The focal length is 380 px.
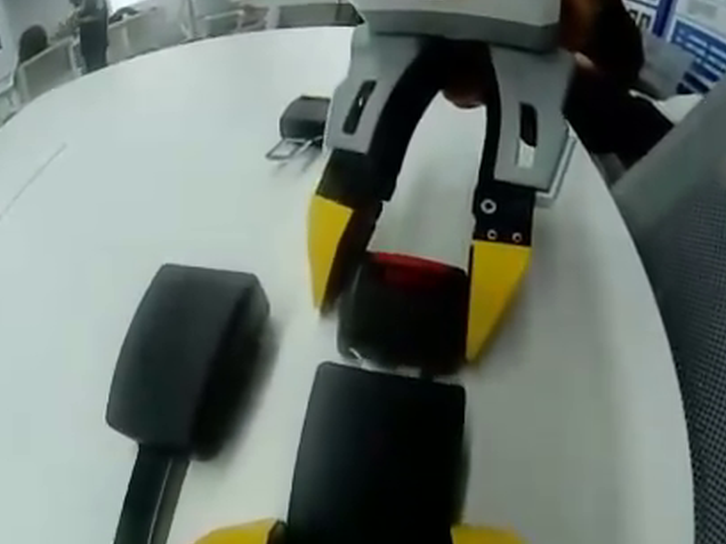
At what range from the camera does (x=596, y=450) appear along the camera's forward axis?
125mm

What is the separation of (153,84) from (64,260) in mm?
383

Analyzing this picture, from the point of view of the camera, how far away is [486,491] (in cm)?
11.7

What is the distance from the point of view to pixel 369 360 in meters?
0.148

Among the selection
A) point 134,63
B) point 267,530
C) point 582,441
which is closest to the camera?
point 267,530

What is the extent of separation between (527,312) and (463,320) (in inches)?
2.08

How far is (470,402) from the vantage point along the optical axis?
14.2cm

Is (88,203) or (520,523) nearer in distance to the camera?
(520,523)

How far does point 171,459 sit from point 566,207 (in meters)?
0.274

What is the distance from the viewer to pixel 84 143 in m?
0.334

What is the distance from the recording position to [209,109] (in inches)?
13.47

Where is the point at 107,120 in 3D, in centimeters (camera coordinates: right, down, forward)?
(-31.4, -21.3, 37.2)

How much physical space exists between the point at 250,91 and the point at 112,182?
18.1 cm

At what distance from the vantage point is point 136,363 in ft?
0.401

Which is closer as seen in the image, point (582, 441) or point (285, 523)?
point (285, 523)

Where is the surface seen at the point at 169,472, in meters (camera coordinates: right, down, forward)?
(-0.073, 0.072, 0.113)

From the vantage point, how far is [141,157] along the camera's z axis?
0.285 meters

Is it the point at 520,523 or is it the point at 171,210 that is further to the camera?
the point at 171,210

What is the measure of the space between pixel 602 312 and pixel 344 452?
0.161 m

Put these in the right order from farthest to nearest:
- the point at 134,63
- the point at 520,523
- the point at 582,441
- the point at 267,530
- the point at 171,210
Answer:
the point at 134,63 > the point at 171,210 > the point at 582,441 > the point at 520,523 > the point at 267,530

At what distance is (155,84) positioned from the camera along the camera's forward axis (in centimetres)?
44.6

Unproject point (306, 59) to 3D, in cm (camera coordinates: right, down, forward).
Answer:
(-7.1, -29.3, 45.1)

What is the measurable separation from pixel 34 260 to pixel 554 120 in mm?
327
